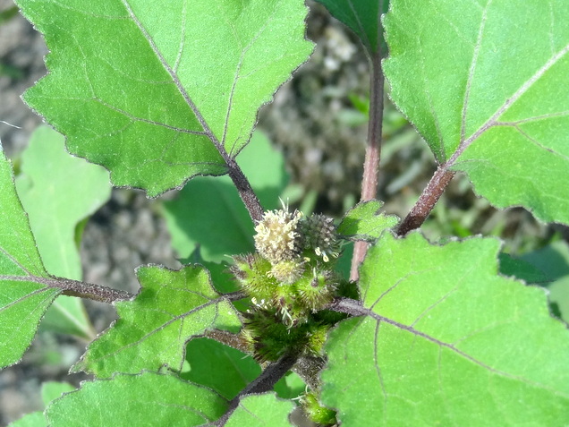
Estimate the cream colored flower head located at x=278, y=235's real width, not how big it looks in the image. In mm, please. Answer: 10 mm
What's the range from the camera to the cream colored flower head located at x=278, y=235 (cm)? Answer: 18.5 cm
